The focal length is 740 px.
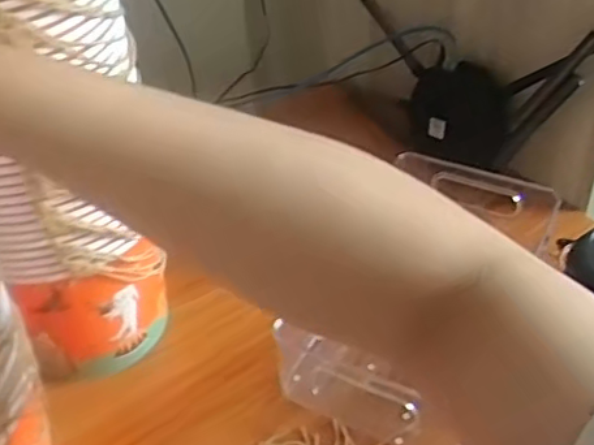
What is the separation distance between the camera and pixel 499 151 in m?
0.720

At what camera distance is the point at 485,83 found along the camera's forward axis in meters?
0.721

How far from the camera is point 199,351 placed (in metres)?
0.638

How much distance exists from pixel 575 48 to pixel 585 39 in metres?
0.015

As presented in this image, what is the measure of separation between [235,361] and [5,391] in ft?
0.789

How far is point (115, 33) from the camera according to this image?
46.4 centimetres

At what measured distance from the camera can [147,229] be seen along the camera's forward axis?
13.43 inches

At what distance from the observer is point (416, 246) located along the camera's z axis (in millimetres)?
307

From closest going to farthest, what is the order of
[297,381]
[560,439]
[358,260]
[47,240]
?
[560,439] < [358,260] < [47,240] < [297,381]

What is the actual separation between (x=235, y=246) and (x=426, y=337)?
9.3cm

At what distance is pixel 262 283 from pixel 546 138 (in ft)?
1.792

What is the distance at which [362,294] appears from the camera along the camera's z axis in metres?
0.326

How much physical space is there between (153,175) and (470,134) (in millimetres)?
476

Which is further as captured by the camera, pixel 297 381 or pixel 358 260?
pixel 297 381

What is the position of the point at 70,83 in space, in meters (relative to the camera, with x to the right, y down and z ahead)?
(-0.104, -0.064, 0.338)

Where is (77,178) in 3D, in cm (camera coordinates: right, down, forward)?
(-10.1, -2.0, 33.7)

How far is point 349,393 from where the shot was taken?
56.2cm

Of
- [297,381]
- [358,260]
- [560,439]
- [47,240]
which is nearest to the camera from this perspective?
[560,439]

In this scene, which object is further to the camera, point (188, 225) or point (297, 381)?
point (297, 381)

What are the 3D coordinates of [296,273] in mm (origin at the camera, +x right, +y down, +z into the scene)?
(0, 23, 332)

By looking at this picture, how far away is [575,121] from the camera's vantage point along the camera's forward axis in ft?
2.387

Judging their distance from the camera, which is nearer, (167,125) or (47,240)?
(167,125)
